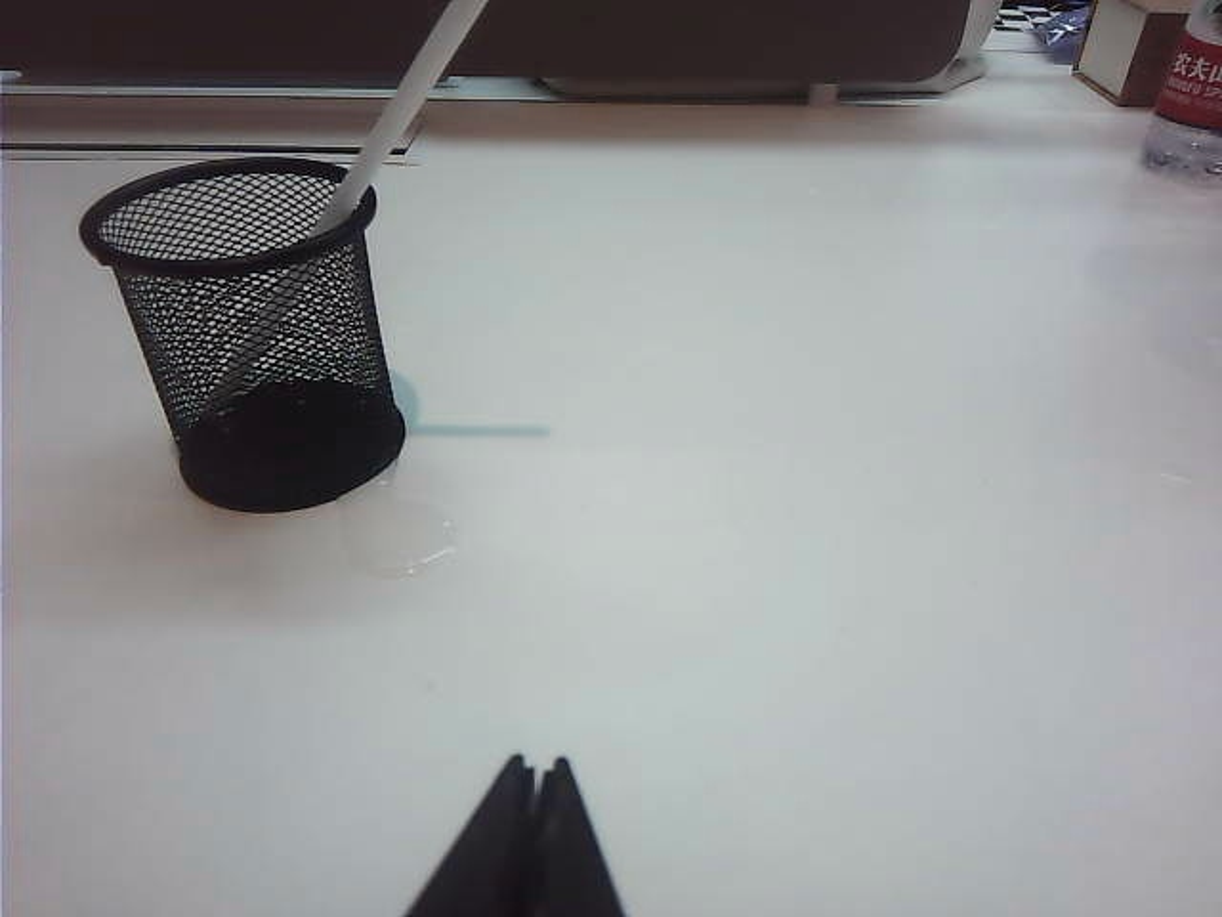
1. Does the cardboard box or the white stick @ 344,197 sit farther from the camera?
cardboard box
